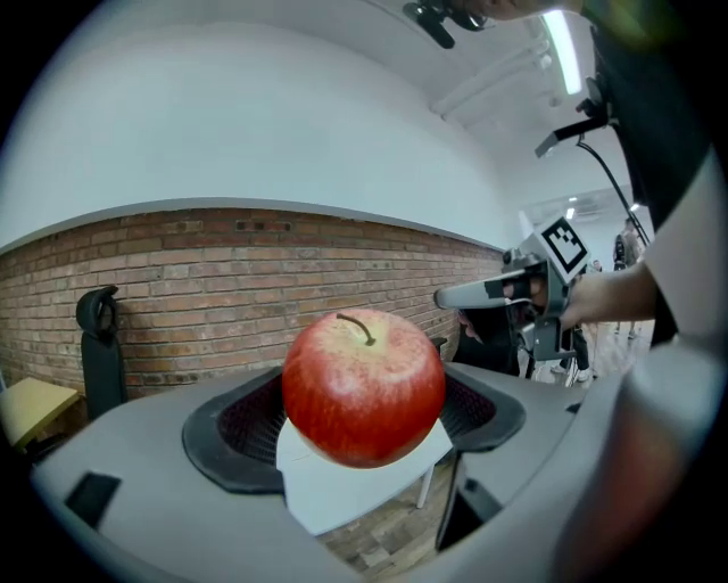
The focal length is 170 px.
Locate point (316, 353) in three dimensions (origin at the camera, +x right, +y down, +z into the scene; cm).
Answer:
(-1.8, 2.5, 6.4)

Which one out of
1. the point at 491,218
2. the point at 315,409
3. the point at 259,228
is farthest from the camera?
the point at 491,218

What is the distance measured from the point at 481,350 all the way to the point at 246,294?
1.439 meters

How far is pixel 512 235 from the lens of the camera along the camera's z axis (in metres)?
2.117

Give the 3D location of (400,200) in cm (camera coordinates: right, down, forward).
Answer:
(19.3, -46.4, 82.9)

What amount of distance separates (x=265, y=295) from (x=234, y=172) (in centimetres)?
46.0

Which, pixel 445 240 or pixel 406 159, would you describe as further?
pixel 445 240

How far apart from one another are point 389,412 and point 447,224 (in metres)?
1.268

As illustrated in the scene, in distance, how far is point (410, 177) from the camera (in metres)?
0.873

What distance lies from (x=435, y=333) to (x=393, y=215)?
87.2 centimetres

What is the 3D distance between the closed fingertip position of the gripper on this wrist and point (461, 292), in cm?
13.0

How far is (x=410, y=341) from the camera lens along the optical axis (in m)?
0.072

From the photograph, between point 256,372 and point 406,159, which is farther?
point 406,159

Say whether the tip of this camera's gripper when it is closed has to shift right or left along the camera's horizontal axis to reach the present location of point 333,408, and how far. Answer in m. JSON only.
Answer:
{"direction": "left", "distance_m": 0.018}

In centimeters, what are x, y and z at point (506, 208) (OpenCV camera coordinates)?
(222.5, -125.9, 207.7)

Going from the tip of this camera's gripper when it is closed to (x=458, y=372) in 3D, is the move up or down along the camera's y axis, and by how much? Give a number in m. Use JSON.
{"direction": "up", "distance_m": 0.017}

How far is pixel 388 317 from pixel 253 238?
70.8cm

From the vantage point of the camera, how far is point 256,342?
1.942 ft

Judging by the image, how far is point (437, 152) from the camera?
41.26 inches

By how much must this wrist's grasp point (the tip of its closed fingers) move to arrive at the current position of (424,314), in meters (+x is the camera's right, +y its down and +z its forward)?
(0.404, 0.118, 1.010)

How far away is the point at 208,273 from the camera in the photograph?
0.503 metres

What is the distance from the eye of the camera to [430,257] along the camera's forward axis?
116.8cm

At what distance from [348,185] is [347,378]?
774mm

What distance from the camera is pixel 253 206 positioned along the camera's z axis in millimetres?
537

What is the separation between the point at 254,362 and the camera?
58.2cm

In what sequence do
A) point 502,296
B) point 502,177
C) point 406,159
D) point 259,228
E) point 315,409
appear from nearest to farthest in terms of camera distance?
point 315,409, point 502,296, point 259,228, point 406,159, point 502,177
